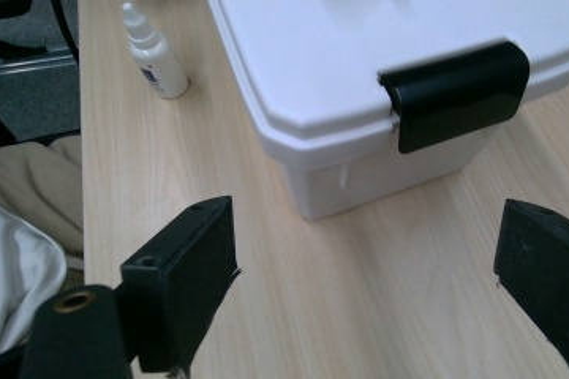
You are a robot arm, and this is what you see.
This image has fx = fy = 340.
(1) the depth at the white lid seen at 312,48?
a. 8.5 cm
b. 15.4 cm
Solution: b
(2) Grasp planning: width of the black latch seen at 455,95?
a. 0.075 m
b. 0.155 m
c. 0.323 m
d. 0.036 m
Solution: d
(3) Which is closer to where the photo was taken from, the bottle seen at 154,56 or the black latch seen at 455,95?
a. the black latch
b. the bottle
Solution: a
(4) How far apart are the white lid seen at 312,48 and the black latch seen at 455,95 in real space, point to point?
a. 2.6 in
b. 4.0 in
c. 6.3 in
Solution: a
